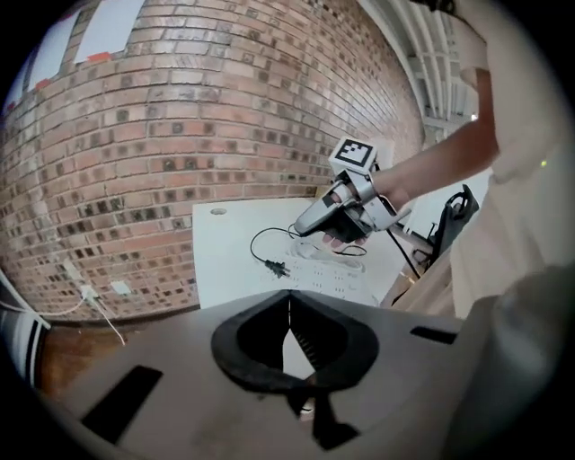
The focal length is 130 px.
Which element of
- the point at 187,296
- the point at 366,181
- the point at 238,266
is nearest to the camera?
the point at 366,181

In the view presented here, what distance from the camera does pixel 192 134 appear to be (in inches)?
14.13

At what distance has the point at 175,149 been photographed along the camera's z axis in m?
0.350

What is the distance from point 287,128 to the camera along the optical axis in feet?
1.757

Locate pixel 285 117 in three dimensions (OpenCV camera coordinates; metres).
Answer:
(-0.013, -0.477, 0.505)

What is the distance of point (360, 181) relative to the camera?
17.6cm

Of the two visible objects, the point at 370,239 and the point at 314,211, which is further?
the point at 370,239

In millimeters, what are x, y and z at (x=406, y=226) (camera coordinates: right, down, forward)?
(3147, 30, 2949)

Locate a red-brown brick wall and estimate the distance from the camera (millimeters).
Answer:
(180, 136), 337 millimeters

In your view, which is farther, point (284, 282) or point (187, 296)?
point (187, 296)

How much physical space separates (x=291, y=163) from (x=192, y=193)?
1.540 feet

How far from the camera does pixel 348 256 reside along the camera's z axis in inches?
14.05

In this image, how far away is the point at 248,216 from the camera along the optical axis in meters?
0.468

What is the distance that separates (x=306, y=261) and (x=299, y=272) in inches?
1.47

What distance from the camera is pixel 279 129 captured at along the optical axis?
524 mm

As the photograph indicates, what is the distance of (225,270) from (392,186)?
33.1 centimetres

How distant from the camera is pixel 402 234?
9.462 feet

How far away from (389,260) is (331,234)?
0.317 meters
